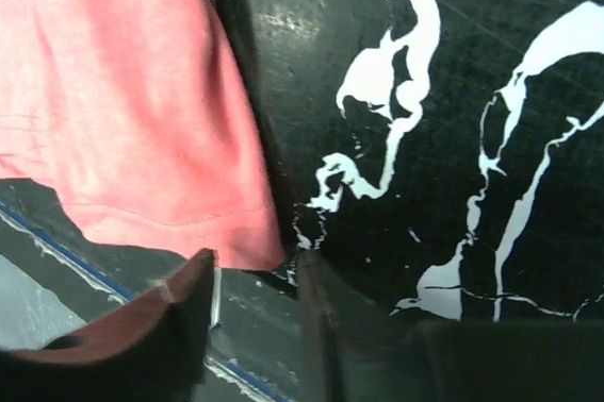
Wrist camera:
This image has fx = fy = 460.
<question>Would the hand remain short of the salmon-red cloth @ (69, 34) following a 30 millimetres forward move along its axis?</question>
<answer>yes</answer>
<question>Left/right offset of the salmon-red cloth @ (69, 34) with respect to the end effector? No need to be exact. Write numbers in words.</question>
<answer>fifty-seven millimetres to the left</answer>
